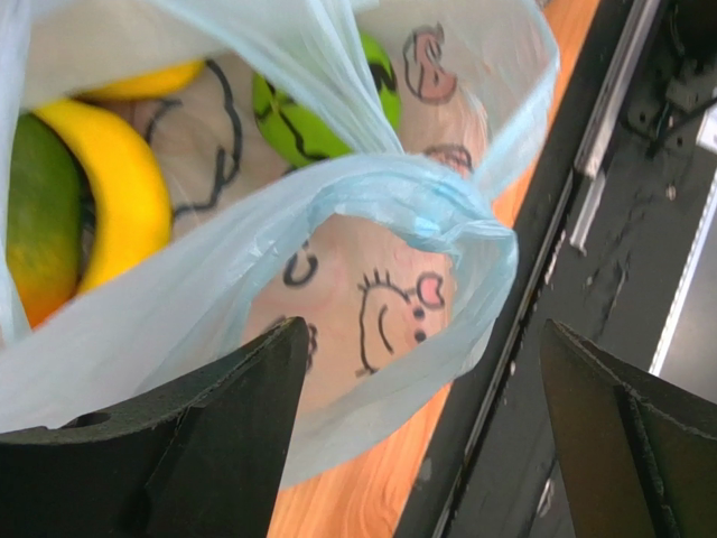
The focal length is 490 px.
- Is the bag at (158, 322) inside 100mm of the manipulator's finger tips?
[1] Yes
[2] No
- 1
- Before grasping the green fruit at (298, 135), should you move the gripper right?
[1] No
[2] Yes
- 1
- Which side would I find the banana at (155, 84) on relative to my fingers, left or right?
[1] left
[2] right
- 1
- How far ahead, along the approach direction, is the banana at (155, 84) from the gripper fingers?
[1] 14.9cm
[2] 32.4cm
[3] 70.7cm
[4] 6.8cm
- 1
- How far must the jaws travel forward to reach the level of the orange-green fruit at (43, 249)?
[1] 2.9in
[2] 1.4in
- 1
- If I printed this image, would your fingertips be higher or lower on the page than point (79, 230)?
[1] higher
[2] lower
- 2
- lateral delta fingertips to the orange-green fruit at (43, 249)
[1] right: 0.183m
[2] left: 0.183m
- 2
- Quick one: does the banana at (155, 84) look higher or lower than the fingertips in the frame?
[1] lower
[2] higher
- 2
